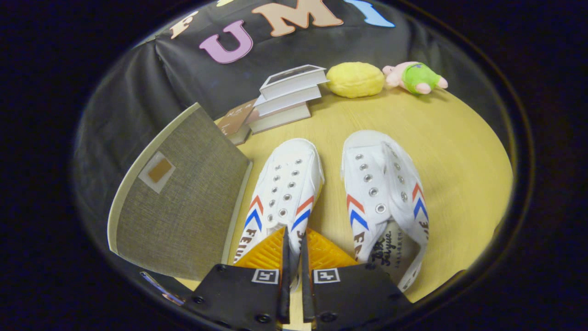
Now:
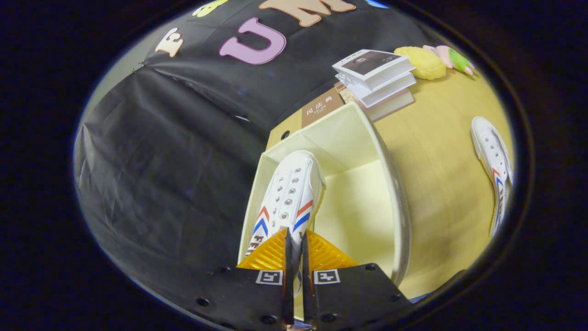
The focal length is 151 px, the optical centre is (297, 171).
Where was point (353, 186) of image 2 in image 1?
hidden
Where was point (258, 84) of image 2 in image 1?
[212, 80]
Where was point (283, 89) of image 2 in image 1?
[229, 90]
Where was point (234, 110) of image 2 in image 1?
[185, 99]
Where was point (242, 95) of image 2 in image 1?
[196, 87]
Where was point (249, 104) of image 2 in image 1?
[197, 96]
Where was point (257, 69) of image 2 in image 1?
[218, 67]
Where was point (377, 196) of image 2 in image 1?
hidden
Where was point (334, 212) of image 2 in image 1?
hidden
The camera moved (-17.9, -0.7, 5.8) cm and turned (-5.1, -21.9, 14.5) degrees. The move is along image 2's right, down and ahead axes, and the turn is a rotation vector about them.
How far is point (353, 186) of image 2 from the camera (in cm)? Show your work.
Match in image 1: hidden, so can't triangulate
Depth by eye ~ 28.4 cm
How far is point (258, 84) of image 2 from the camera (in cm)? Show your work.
Match in image 1: (212, 80)
Lens distortion: too large to triangulate
Depth by eye ~ 72.9 cm
